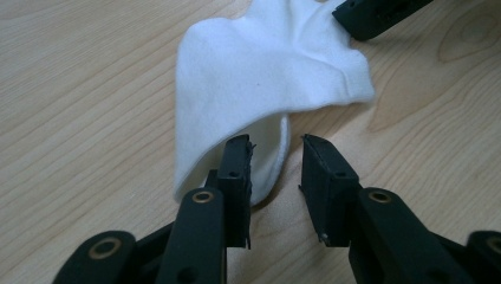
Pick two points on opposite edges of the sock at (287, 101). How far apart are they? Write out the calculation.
True size ≈ 7.5 cm
Edges: (176, 99), (350, 103)
Apparent size = √((350 - 176)² + (103 - 99)²) = 174 px
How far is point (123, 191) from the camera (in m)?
0.12
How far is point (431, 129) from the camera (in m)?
0.12
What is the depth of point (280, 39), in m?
0.12
